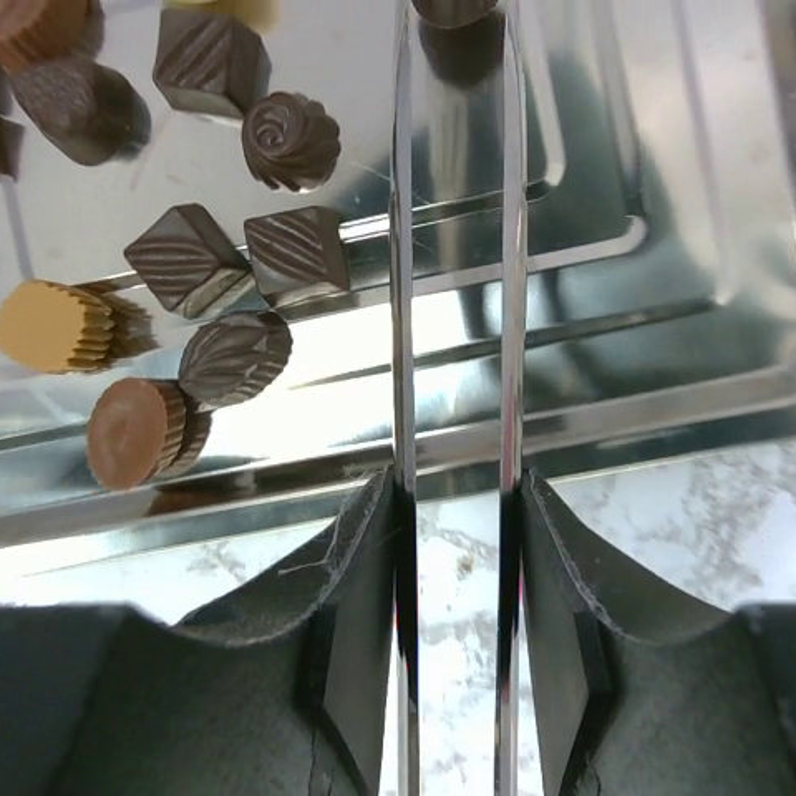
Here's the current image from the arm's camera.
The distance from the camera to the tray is 0.20 m.
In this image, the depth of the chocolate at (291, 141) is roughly 0.19 m.
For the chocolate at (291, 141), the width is 0.03 m.
